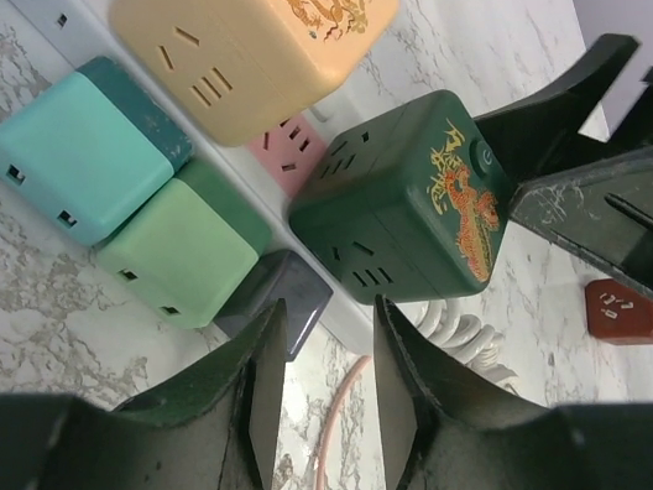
Between point <191, 291> and point <293, 183>, the greater distance from the camera belongs to point <293, 183>.
From the viewpoint of this photo, point <334, 124> is 22.6 cm away.
From the viewpoint, point <257, 291> is farther than point <131, 103> by approximately 2.6 cm.
